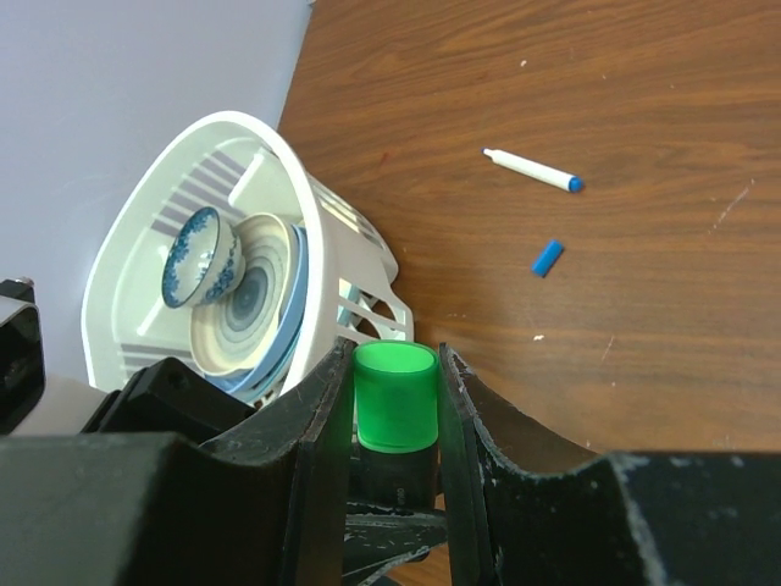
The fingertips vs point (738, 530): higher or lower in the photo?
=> higher
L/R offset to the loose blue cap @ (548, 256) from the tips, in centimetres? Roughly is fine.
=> 12 right
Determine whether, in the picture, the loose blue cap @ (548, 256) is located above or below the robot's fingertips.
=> above
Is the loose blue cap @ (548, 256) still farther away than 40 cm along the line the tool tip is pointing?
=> no
